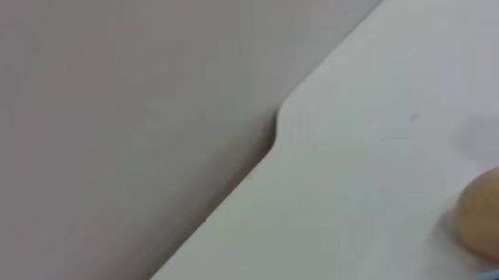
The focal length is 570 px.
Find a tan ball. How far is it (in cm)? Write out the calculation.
Position in the image: (480, 211)
Endpoints: (480, 175), (480, 254)
Size in pixels = 254 - 175 = 79 px
Real size ≈ 4.8 cm
Depth = focal length × real size / size in pixels = 570 × 4.8 / 79 = 34.6 cm
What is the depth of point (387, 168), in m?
0.418
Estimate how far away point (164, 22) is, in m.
0.328
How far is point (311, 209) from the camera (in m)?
0.404
